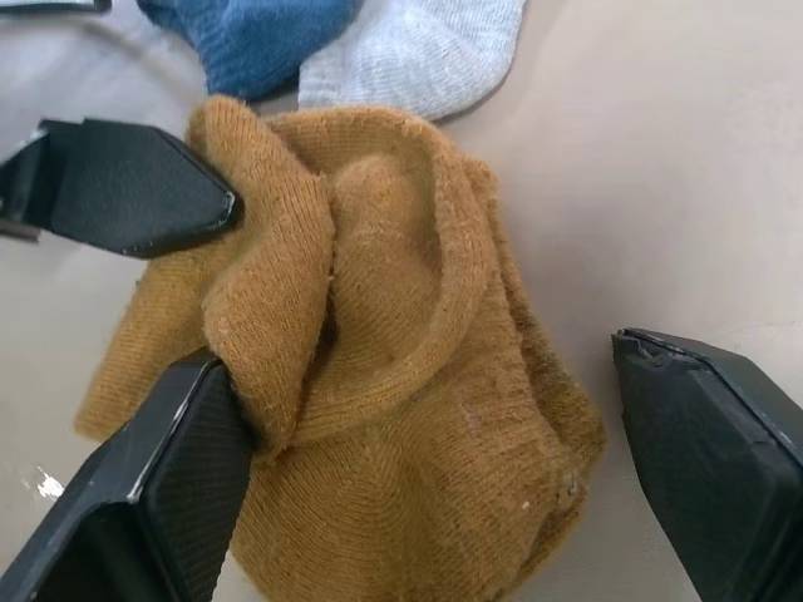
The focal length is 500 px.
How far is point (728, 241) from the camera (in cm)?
10.1
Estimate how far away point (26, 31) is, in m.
0.200
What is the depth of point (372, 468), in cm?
8.9
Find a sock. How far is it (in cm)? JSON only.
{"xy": [422, 57], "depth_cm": 13.1}
